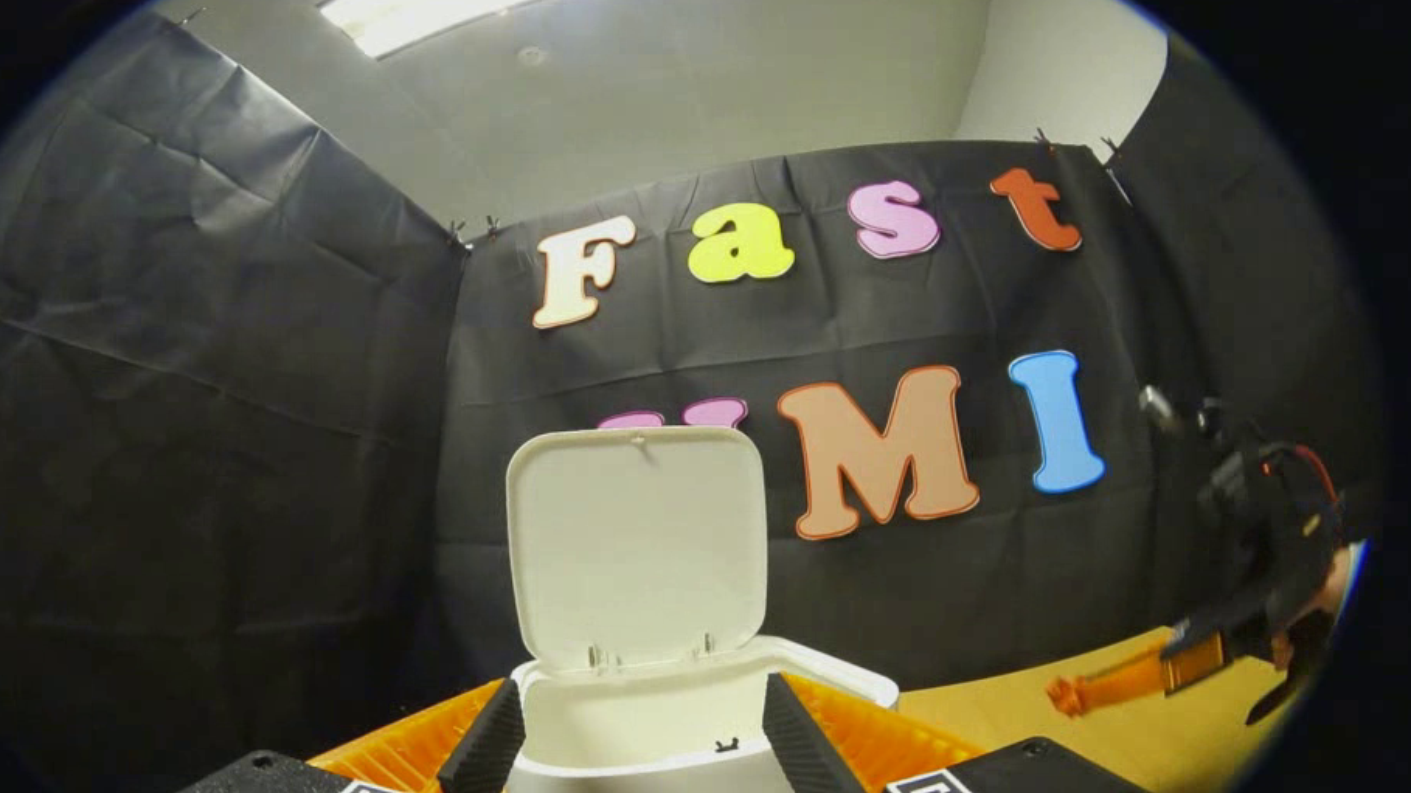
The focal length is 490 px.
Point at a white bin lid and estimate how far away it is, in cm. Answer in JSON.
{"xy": [634, 498], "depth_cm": 34.2}
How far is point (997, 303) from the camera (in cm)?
69.7
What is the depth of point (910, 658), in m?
0.673
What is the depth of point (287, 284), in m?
0.601
